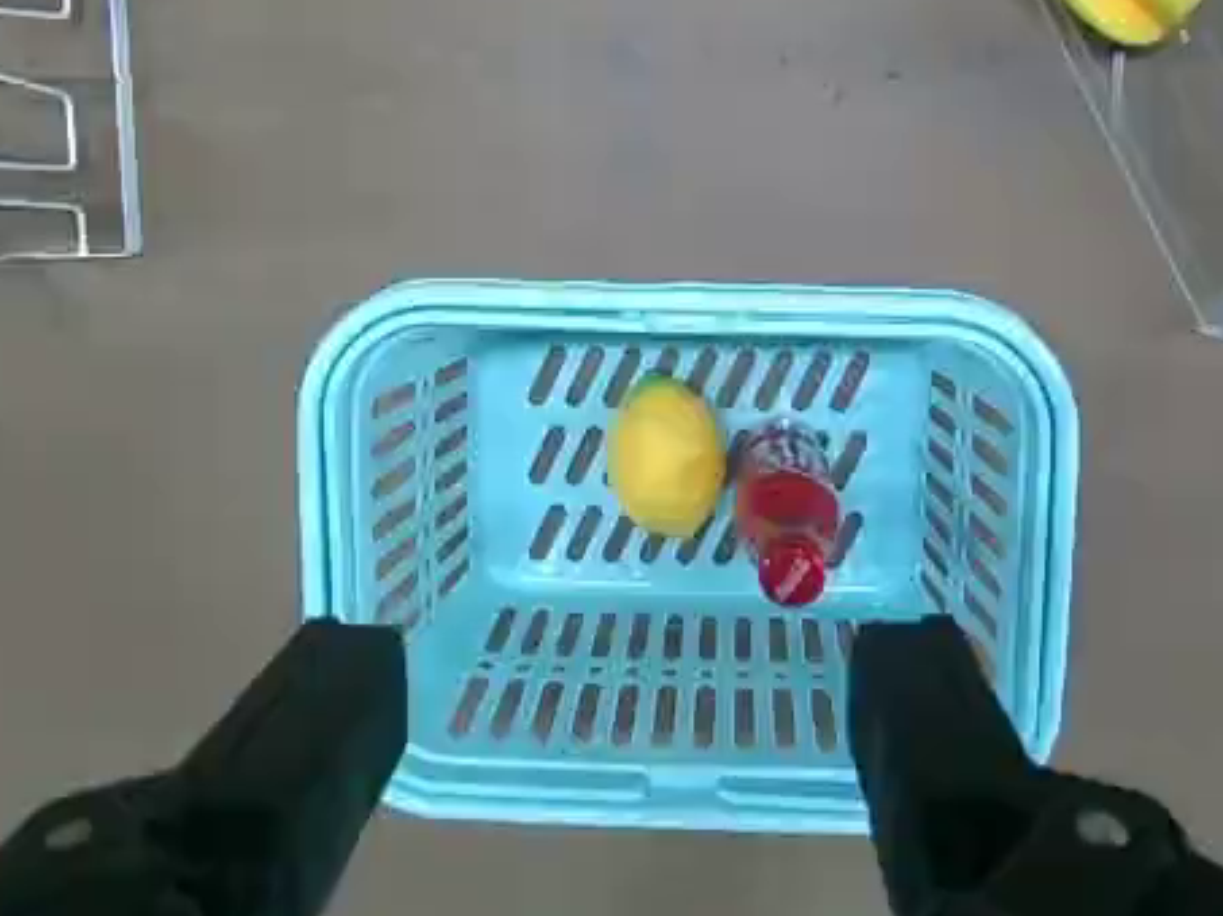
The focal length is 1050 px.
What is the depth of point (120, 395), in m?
0.620
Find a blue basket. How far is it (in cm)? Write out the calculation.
Location: (357, 463)
Opposite edges: (300, 549), (1072, 565)
Size in pixels = √((1072 − 300)² + (565 − 549)²) = 772 px
Real size ≈ 32.2 cm
Distance = focal length × real size ÷ size in pixels = 1050 × 32.2 ÷ 772 = 43.8 cm
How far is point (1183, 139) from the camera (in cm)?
58.1
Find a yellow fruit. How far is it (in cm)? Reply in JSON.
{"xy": [665, 458], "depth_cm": 55.2}
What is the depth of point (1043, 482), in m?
0.427
